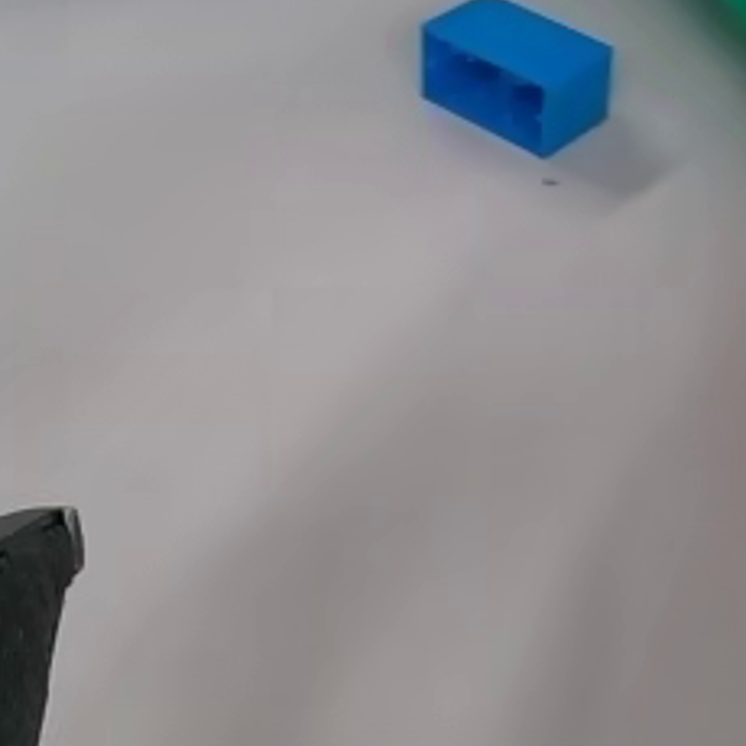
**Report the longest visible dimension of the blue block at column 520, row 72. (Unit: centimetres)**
approximately 4 centimetres

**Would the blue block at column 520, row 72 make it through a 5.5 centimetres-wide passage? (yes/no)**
yes

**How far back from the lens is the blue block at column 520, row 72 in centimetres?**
approximately 23 centimetres

